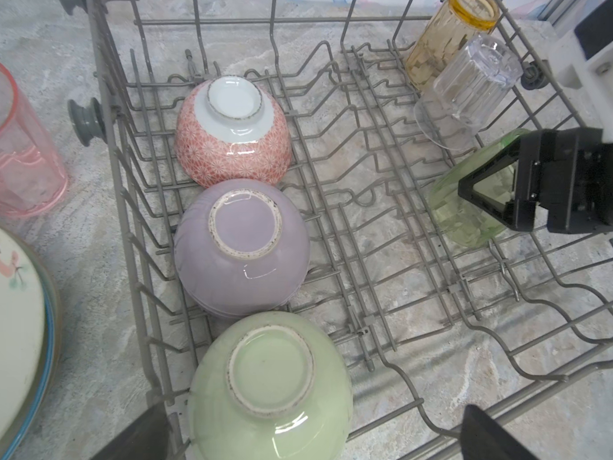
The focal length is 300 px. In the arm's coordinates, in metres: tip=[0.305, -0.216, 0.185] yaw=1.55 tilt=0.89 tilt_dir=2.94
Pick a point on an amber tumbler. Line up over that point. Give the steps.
Amber tumbler: at (454, 35)
Where the gripper would land: (279, 408)
Offset right in the picture ≈ 0.191 m
Offset up in the picture ≈ 0.360 m
Picture right, in the arm's axes = (cos(yaw), sin(yaw)) = (cos(1.55), sin(1.55)) = (0.021, 1.000)
Picture up, in the arm's axes = (-sin(yaw), cos(yaw)) = (-1.000, 0.021)
Move = offset right × picture right + offset up × picture up = 0.191 × (0.021, 1.000) + 0.360 × (-1.000, 0.021) = (-0.356, 0.199) m
Target = tip + move = (0.305, -0.216) + (-0.356, 0.199) = (-0.051, -0.017) m
Distance to move = √((-0.356)² + 0.199²) = 0.408 m
Lined up already (within 0.02 m)? 0.408 ≥ 0.02, so no
